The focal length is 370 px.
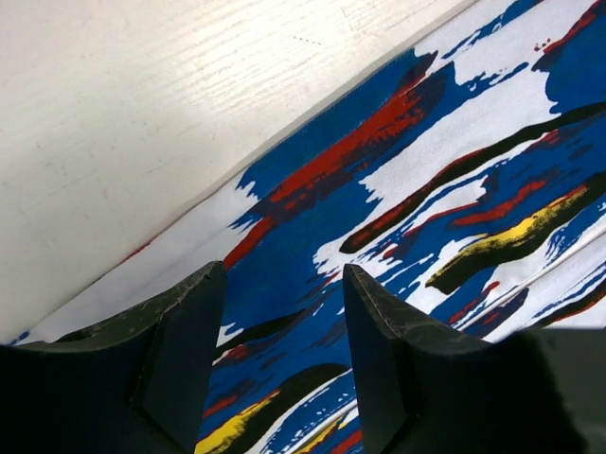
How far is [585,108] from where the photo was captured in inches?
8.66

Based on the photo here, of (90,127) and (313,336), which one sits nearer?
(90,127)

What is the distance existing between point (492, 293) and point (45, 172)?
0.257 metres

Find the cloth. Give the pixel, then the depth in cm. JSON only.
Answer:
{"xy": [398, 170], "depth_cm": 19.7}

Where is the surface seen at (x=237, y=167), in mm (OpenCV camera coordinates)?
(-27, -29, 174)

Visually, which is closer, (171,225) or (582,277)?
(171,225)

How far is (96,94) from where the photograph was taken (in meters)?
0.149

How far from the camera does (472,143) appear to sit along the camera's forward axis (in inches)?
8.07

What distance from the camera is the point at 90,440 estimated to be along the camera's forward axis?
0.061m

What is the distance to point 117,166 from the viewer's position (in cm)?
15.9

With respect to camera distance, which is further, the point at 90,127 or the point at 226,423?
the point at 226,423

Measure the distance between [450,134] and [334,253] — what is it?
9.0 centimetres

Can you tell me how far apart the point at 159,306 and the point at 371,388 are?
0.057 meters

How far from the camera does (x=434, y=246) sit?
0.712 feet

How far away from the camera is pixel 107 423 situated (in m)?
0.064

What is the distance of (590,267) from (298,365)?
220 mm

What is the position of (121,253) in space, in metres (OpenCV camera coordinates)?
(-0.080, 0.010, 0.169)

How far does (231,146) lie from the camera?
0.170m
